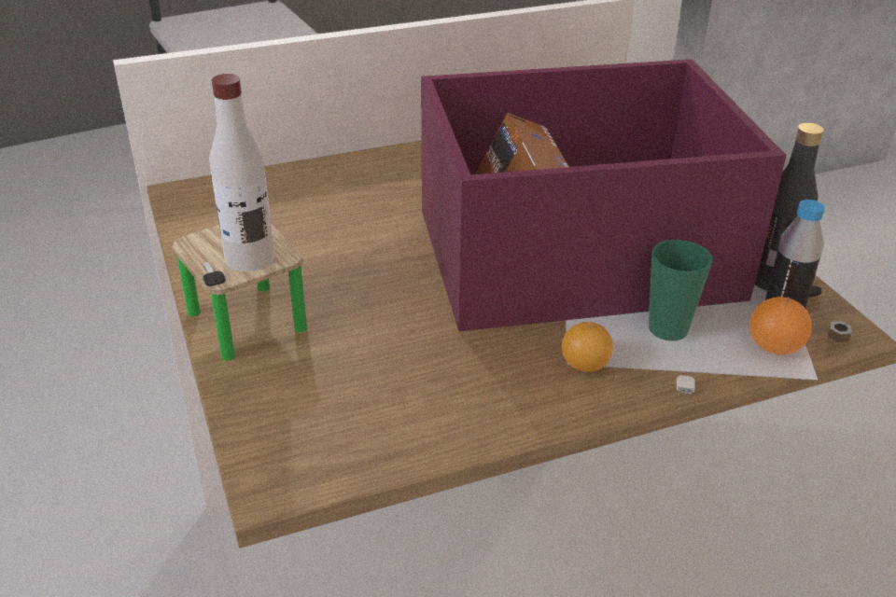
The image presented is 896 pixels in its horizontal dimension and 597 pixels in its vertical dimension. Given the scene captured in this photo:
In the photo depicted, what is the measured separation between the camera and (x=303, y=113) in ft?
5.079

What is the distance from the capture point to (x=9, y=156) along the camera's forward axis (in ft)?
10.585

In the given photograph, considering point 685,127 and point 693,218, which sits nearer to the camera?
point 693,218

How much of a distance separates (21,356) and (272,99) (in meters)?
1.261

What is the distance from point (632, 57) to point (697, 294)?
2.100m

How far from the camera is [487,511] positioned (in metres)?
1.998

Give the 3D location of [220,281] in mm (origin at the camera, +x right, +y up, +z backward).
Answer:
(-266, 20, -1116)

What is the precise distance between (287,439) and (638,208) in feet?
1.642

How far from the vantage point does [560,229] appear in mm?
1159

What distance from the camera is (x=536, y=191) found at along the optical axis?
1.121 meters

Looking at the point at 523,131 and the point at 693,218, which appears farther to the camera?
the point at 523,131

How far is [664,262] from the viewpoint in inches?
47.51

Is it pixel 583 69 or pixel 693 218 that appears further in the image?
pixel 583 69

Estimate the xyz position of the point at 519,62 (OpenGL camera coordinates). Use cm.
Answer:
(12.3, 40.6, -164.0)

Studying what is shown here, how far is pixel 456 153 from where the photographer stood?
3.769 feet

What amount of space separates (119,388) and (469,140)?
1.300 meters

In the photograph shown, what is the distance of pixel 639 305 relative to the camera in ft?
4.115
